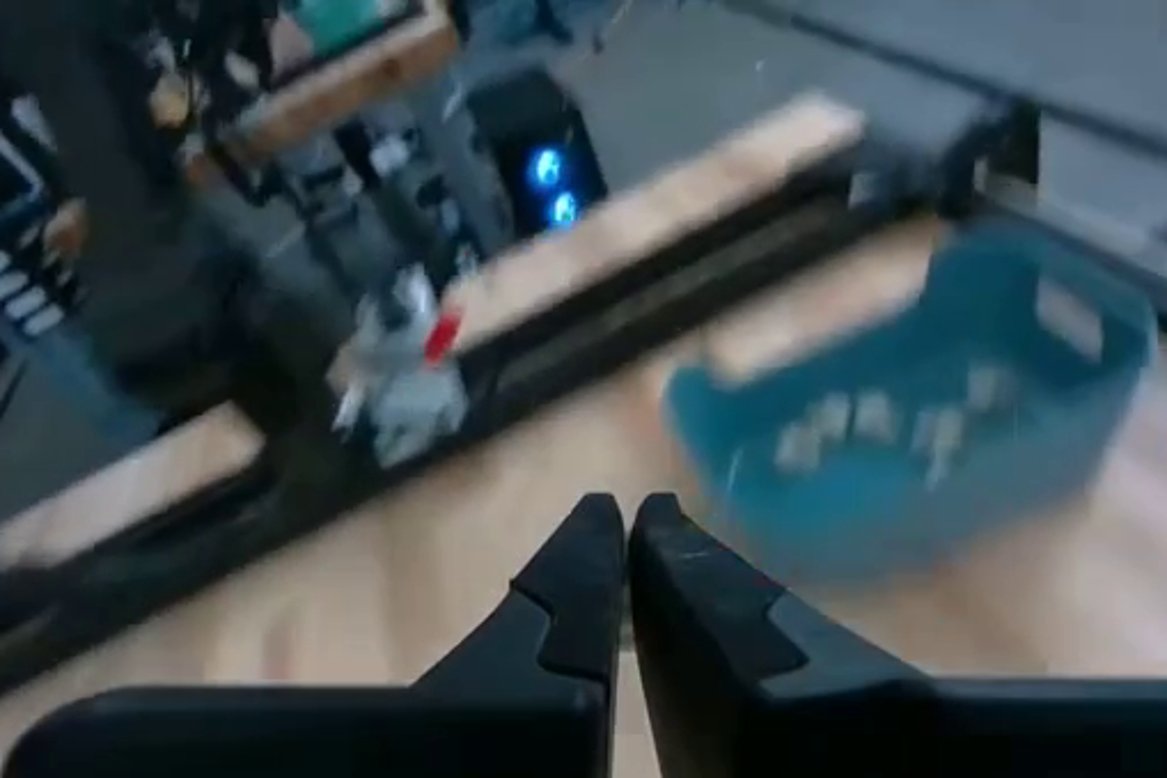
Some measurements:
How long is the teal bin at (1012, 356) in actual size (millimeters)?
158 millimeters.
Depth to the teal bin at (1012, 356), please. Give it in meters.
0.314 meters.
